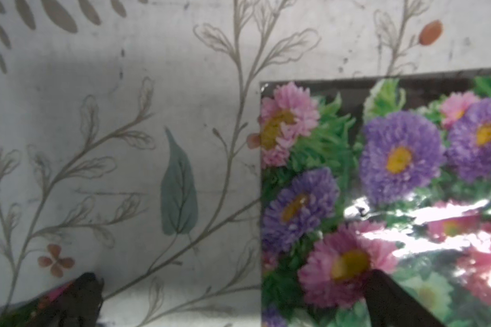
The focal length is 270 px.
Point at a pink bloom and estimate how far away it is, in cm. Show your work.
Position in the image: (350, 251)
Opposite edges: (304, 298), (381, 234)
Apparent span = √((381 − 304)² + (298 − 234)²) = 100 px
True span ≈ 3.5 cm
Distance = focal length × true span / apparent span = 270 × 3.5 / 100 = 9.4 cm
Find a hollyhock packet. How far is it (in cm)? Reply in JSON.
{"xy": [439, 182], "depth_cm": 9.0}
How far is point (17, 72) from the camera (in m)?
0.085
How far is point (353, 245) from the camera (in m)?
0.094
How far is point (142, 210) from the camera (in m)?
0.092
